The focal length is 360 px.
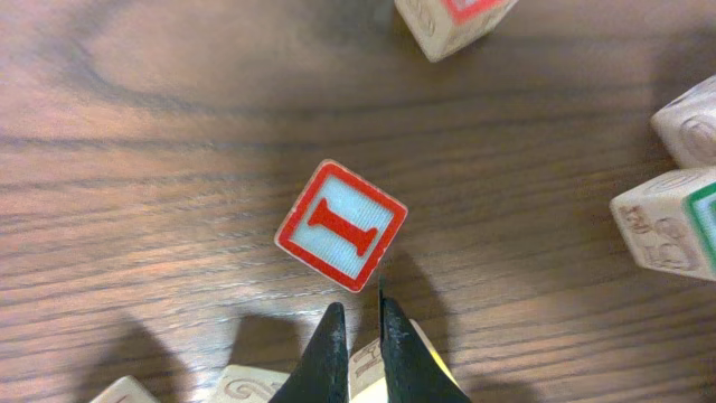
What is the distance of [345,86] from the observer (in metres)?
0.14

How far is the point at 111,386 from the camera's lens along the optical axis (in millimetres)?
124

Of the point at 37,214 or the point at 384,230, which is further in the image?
the point at 37,214

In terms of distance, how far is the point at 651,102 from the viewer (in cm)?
14.6

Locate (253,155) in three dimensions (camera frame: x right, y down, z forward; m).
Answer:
(-0.038, -0.017, 0.136)

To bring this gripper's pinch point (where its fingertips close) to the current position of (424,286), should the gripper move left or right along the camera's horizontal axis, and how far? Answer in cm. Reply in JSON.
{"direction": "right", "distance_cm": 2.7}

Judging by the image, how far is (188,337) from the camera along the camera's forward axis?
133 mm

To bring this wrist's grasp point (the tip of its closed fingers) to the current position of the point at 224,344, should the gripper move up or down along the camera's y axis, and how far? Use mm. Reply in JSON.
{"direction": "down", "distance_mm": 19}

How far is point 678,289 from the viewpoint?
0.15m

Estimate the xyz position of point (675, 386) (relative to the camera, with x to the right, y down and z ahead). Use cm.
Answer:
(12.8, 7.4, 14.3)

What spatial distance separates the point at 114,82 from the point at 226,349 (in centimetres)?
10.8

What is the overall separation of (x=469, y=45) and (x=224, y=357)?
0.15 meters

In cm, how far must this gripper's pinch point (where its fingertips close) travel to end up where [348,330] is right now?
4.4

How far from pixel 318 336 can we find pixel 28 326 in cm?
12.4

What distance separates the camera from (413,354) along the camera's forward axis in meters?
0.07

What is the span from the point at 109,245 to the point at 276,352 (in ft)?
0.24

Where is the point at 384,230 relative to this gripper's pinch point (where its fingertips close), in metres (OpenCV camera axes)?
(0.009, -0.026, 0.013)

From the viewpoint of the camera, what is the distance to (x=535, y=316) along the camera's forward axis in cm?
14.2

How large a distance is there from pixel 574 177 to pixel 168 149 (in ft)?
0.52

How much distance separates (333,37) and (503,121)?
75mm

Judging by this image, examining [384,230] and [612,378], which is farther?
[612,378]

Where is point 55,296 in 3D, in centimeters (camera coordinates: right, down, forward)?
(-10.9, 3.5, 13.0)

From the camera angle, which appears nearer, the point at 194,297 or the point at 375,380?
the point at 375,380

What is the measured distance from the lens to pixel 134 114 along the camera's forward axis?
13.4 centimetres

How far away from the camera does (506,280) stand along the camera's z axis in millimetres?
142
